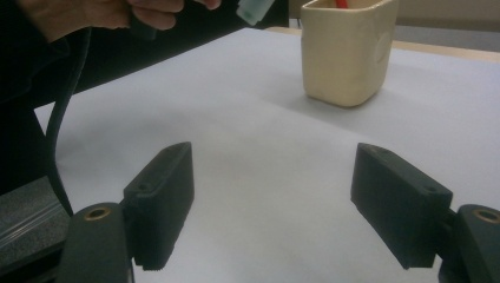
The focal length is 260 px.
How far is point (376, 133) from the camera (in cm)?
26.7
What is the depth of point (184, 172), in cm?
8.9
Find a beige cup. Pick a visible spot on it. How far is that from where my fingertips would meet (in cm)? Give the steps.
Where the fingertips would meet: at (269, 156), depth ~ 11.2 cm
Beige cup: at (348, 34), depth ~ 25.3 cm
Forward = object depth - fingertip depth = 25.3 - 11.2 = 14.1 cm
Right of the fingertips ~ 8.9 cm
Down from the fingertips ~ -11.3 cm
Total distance = sqrt(forward**2 + right**2 + down**2) = sqrt(14.1**2 + 8.9**2 + (-11.3)**2) = 20.1 cm
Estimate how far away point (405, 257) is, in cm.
7.4
